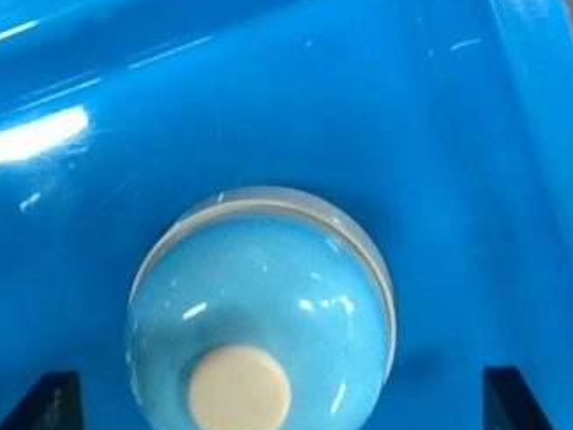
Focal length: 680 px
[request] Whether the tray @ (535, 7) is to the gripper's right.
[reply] Yes
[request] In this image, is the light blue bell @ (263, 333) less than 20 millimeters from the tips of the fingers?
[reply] No
